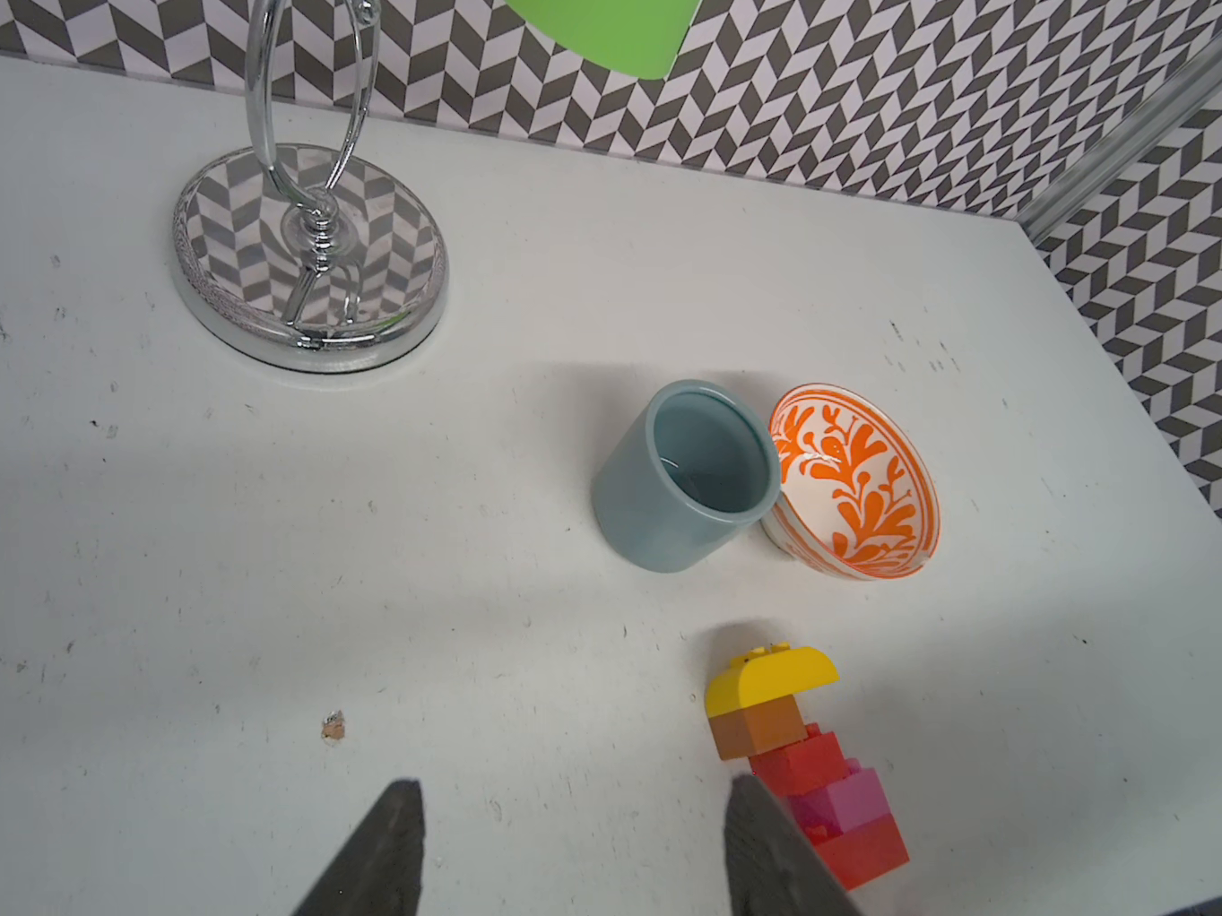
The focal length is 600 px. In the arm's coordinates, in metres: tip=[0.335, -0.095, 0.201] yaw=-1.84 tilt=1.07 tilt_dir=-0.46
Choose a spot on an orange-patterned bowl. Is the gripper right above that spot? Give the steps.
Orange-patterned bowl: pixel (852, 488)
Where the gripper would land: (400, 835)
Gap right in the image ≈ 0.260 m
Gap up in the image ≈ 0.180 m
Image right, in the arm's axes = (cos(yaw), sin(yaw)) = (cos(-1.84), sin(-1.84)) = (-0.266, -0.964)
Image up, in the arm's axes = (-sin(yaw), cos(yaw)) = (0.964, -0.266)
Move = gap right × image right + gap up × image up = 0.260 × (-0.266, -0.964) + 0.180 × (0.964, -0.266) = (0.104, -0.299) m
Goal = tip + move = (0.335, -0.095) + (0.104, -0.299) = (0.439, -0.394) m
Distance to move = √(0.104² + (-0.299)²) = 0.317 m
Lined up (within 0.02 m)? 0.317 ≥ 0.02, so no
